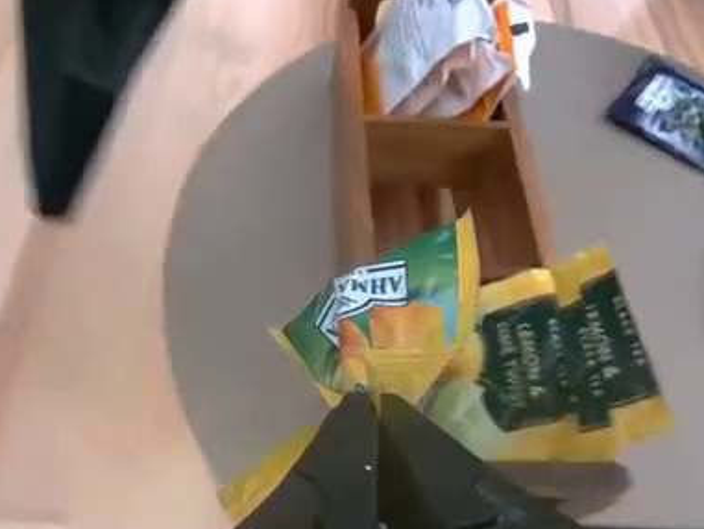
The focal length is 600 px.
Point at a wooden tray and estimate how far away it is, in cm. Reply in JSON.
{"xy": [427, 169], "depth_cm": 27.9}
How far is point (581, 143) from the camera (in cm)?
32.8
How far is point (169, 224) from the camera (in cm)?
28.0
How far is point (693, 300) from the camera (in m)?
0.282
